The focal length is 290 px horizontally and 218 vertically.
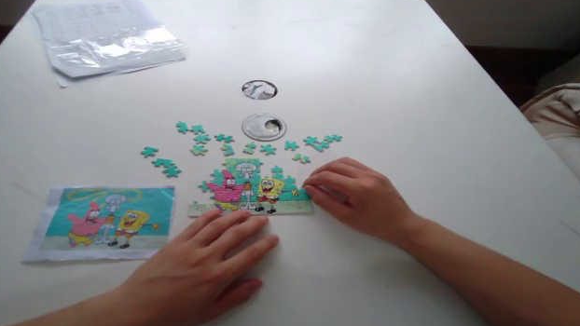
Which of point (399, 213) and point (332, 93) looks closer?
point (399, 213)

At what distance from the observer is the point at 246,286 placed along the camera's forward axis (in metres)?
0.301

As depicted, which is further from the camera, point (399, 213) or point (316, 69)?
point (316, 69)

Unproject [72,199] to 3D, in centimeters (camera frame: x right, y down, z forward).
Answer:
(-26.5, 6.0, 33.4)

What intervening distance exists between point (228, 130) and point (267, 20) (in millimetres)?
393

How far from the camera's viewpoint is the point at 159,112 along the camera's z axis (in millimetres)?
418

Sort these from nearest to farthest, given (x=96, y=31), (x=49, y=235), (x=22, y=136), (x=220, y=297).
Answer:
(x=220, y=297) → (x=49, y=235) → (x=22, y=136) → (x=96, y=31)

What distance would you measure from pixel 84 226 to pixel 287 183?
0.251 m

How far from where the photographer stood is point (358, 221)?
0.343m

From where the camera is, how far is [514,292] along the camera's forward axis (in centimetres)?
30.8

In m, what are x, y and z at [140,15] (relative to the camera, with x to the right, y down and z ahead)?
(-0.312, -0.410, 0.538)

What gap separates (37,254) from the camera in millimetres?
300

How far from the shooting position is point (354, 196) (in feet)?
1.079

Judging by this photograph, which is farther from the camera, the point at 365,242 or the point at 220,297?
the point at 365,242

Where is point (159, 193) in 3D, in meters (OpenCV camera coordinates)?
(-0.164, 0.050, 0.354)

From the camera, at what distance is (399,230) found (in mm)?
333

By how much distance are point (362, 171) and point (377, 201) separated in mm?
46

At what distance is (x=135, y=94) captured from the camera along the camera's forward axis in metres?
0.430

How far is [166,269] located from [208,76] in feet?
1.275

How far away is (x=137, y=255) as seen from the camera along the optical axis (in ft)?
1.040

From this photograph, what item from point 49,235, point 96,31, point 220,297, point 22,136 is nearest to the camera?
point 220,297

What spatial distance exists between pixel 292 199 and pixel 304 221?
0.037m

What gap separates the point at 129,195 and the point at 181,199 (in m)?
0.066
